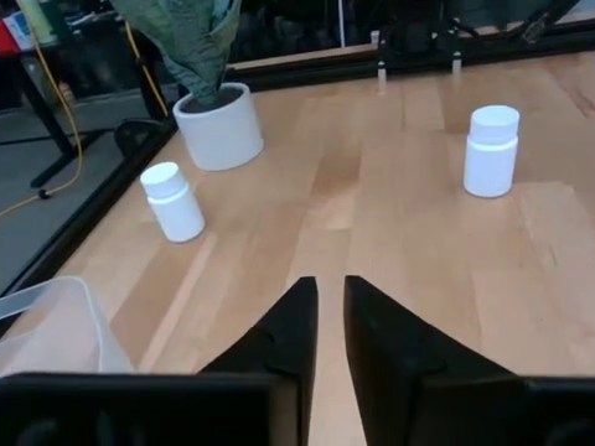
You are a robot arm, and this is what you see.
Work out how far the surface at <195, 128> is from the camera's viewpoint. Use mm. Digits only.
451
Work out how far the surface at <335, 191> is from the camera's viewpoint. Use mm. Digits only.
402
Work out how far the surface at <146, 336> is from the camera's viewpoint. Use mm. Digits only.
301
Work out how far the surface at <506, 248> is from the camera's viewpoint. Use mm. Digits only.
303
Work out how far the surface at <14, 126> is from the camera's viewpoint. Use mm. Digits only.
3345
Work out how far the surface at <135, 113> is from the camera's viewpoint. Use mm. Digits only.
3042
